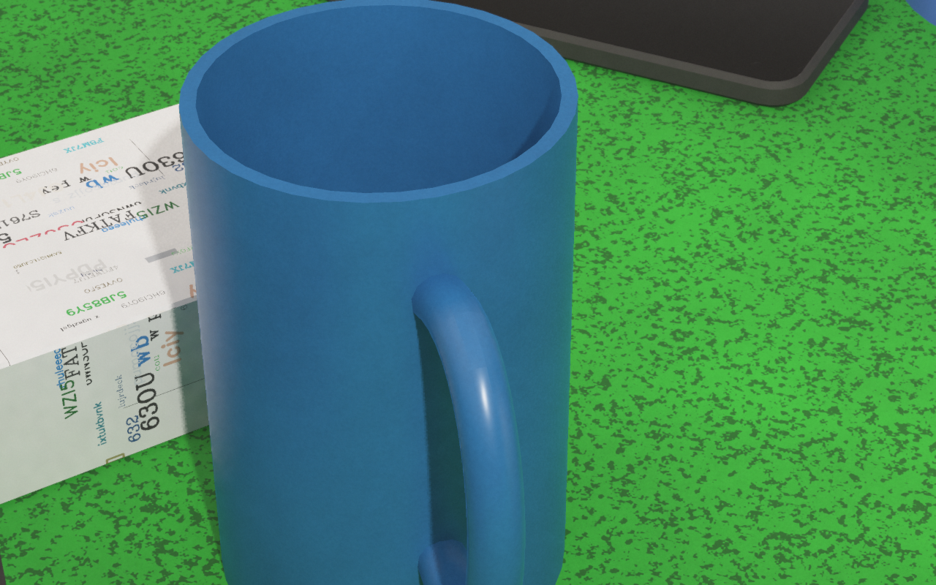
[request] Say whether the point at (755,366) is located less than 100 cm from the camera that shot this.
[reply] Yep.
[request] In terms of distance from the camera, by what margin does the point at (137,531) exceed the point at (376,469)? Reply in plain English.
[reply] The point at (137,531) is 6.3 cm farther back.
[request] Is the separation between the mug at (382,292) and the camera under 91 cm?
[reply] Yep.
